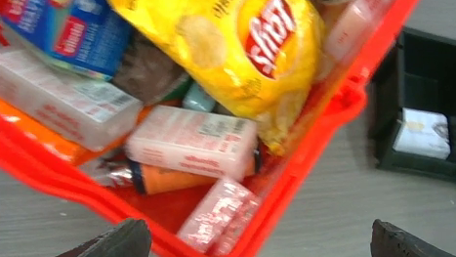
how far is the yellow crisp bag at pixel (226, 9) away from the gripper tips
I need it in inches. Reply in plain English. Distance is 10.3 inches.
